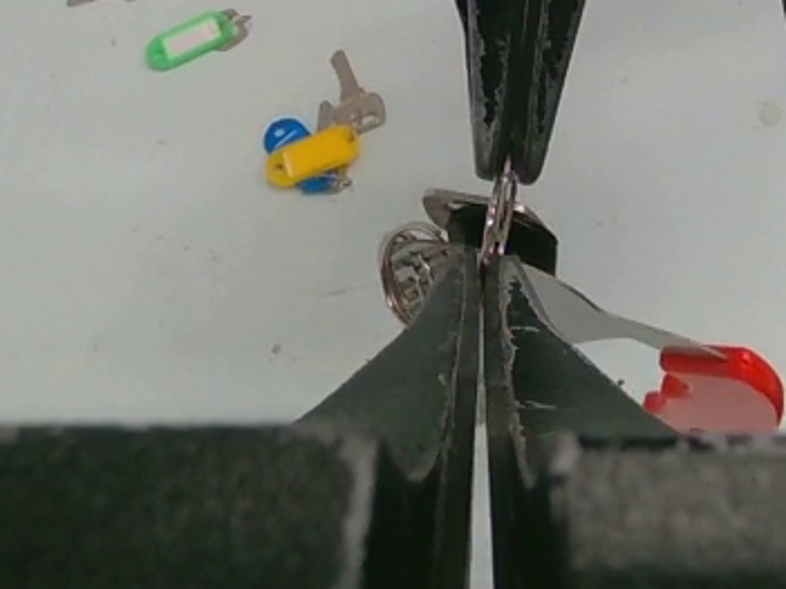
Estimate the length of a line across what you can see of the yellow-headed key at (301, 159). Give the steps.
Real size ≈ 4.8 cm
Opposite edges: (267, 172), (357, 140)
Size in pixels = √((357 − 267)² + (172 − 140)²) = 96 px
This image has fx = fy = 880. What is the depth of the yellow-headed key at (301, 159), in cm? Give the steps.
Distance from the camera = focal length × real size / size in pixels = 880 × 4.8 / 96 = 44.0 cm
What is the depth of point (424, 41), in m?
0.466
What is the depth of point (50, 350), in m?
0.406
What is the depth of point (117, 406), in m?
0.391
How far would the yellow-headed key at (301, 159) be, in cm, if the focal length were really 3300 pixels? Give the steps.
Distance from the camera = focal length × real size / size in pixels = 3300 × 4.8 / 96 = 165.0 cm
